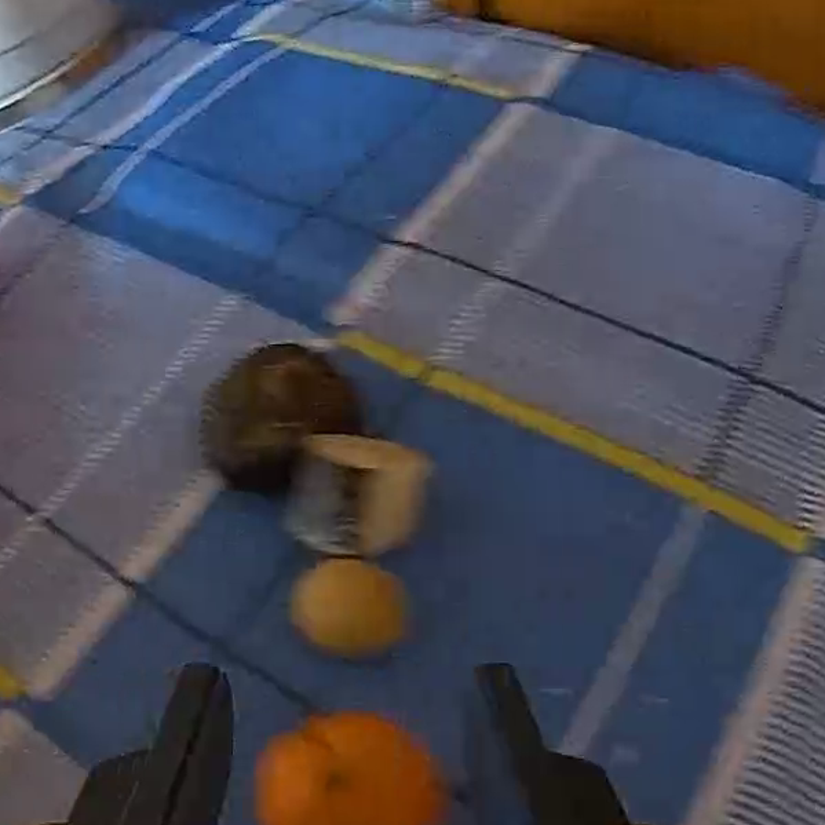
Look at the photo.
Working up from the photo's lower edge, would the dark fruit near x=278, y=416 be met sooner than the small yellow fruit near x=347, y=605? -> No
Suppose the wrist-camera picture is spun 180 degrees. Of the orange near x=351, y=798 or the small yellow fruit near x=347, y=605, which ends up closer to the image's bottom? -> The small yellow fruit
